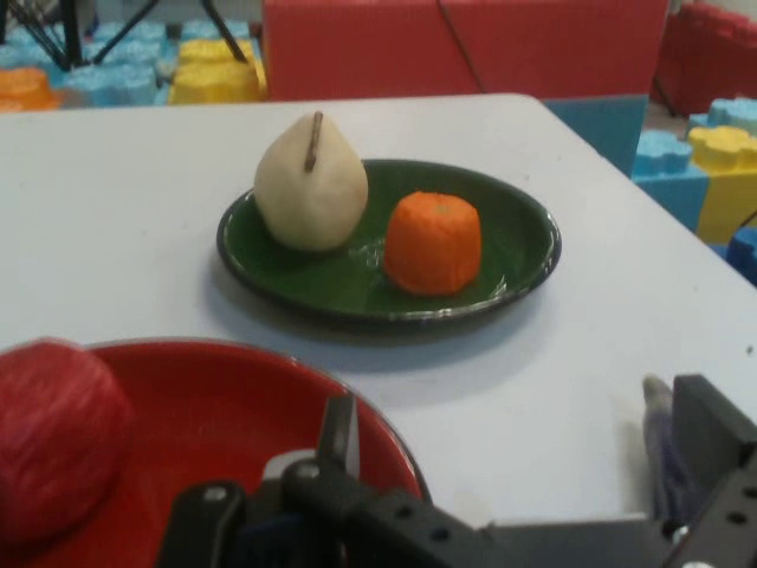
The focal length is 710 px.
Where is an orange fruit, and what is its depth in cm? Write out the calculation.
Pixel: (433, 244)
Opposite edges: (432, 193), (432, 295)
Size in pixels = 295 - 193 = 102 px
Actual size ≈ 6.7 cm
Depth = focal length * actual size / size in pixels = 710 * 6.7 / 102 = 46.6 cm
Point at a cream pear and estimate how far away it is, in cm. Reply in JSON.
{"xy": [310, 184], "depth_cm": 45.7}
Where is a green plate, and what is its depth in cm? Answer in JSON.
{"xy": [521, 255], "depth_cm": 48.5}
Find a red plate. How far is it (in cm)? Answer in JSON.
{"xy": [224, 413], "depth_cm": 34.9}
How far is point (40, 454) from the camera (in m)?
0.271
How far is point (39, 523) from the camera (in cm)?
27.6
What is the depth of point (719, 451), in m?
0.147
